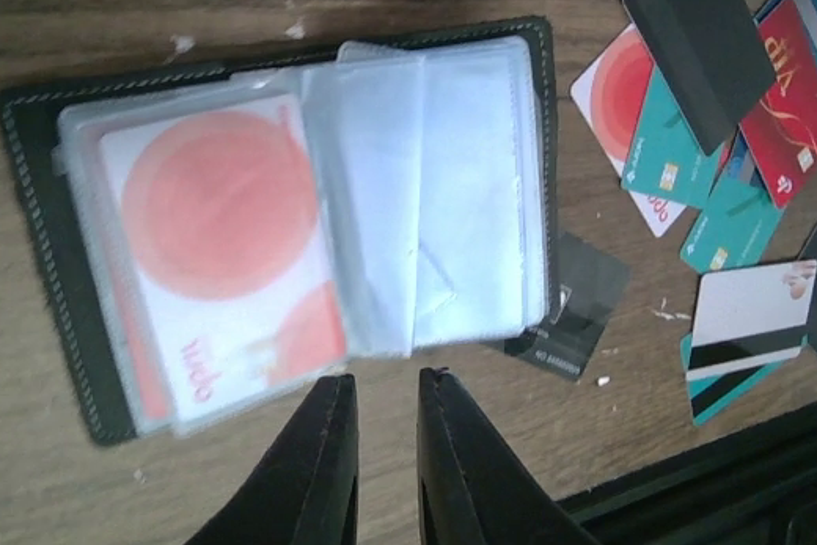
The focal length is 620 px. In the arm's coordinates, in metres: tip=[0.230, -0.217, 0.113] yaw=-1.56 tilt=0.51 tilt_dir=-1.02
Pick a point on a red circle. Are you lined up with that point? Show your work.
Red circle: pixel (219, 211)
Where the gripper would land: (250, 257)
Error right in the image ≈ -0.008 m
Error up in the image ≈ 0.015 m
Image right, in the arm's axes = (cos(yaw), sin(yaw)) = (cos(-1.56), sin(-1.56)) = (0.011, -1.000)
Image up, in the arm's axes = (-sin(yaw), cos(yaw)) = (1.000, 0.011)
Move = error right × image right + error up × image up = -0.008 × (0.011, -1.000) + 0.015 × (1.000, 0.011) = (0.015, 0.008) m
Goal = tip + move = (0.230, -0.217) + (0.015, 0.008) = (0.245, -0.209) m
Length of the move = √(0.015² + 0.008²) = 0.017 m
Lined up (within 0.02 m)? 0.017 < 0.02, so yes
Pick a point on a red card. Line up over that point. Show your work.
Red card: pixel (792, 132)
Where the gripper would land: (250, 257)
Error right in the image ≈ 0.260 m
Error up in the image ≈ 0.021 m
Image right, in the arm's axes = (cos(yaw), sin(yaw)) = (cos(-1.56), sin(-1.56)) = (0.011, -1.000)
Image up, in the arm's axes = (-sin(yaw), cos(yaw)) = (1.000, 0.011)
Move = error right × image right + error up × image up = 0.260 × (0.011, -1.000) + 0.021 × (1.000, 0.011) = (0.024, -0.260) m
Goal = tip + move = (0.230, -0.217) + (0.024, -0.260) = (0.254, -0.477) m
Length of the move = √(0.024² + (-0.260)²) = 0.261 m
Lined up to begin with (within 0.02 m)? 0.261 ≥ 0.02, so no
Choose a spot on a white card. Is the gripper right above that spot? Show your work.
White card: pixel (750, 322)
Where the gripper would land: (250, 257)
Error right in the image ≈ 0.248 m
Error up in the image ≈ -0.074 m
Image right, in the arm's axes = (cos(yaw), sin(yaw)) = (cos(-1.56), sin(-1.56)) = (0.011, -1.000)
Image up, in the arm's axes = (-sin(yaw), cos(yaw)) = (1.000, 0.011)
Move = error right × image right + error up × image up = 0.248 × (0.011, -1.000) + (-0.074) × (1.000, 0.011) = (-0.071, -0.249) m
Goal = tip + move = (0.230, -0.217) + (-0.071, -0.249) = (0.159, -0.466) m
Length of the move = √((-0.071)² + (-0.249)²) = 0.259 m
Lined up (within 0.02 m)? 0.259 ≥ 0.02, so no
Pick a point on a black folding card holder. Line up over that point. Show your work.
Black folding card holder: pixel (27, 109)
Where the gripper would land: (250, 257)
Error right in the image ≈ -0.052 m
Error up in the image ≈ 0.045 m
Image right, in the arm's axes = (cos(yaw), sin(yaw)) = (cos(-1.56), sin(-1.56)) = (0.011, -1.000)
Image up, in the arm's axes = (-sin(yaw), cos(yaw)) = (1.000, 0.011)
Move = error right × image right + error up × image up = -0.052 × (0.011, -1.000) + 0.045 × (1.000, 0.011) = (0.044, 0.052) m
Goal = tip + move = (0.230, -0.217) + (0.044, 0.052) = (0.274, -0.165) m
Length of the move = √(0.044² + 0.052²) = 0.068 m
Lined up to begin with (within 0.02 m)? 0.068 ≥ 0.02, so no
